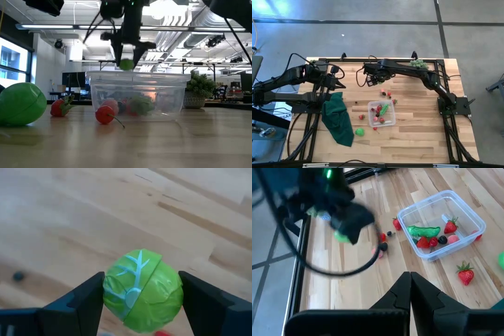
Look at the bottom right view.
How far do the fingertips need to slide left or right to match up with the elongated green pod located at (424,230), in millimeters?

59 right

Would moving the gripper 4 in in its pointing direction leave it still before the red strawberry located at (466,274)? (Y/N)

Y.

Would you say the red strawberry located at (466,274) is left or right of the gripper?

right

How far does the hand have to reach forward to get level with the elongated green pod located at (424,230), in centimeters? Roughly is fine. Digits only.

32

